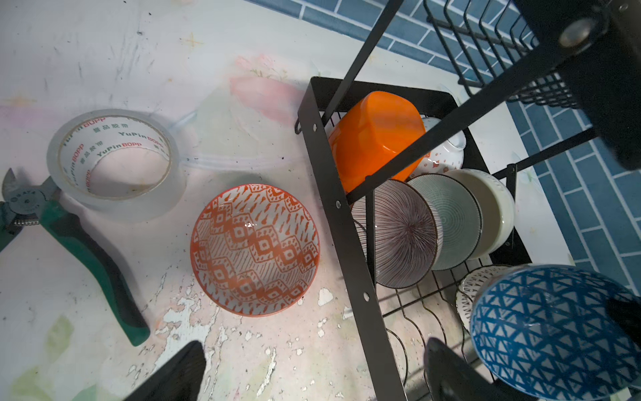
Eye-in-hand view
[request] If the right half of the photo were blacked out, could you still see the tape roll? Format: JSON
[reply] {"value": "yes"}
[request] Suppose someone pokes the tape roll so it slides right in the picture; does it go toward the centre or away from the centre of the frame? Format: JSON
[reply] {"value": "toward the centre"}
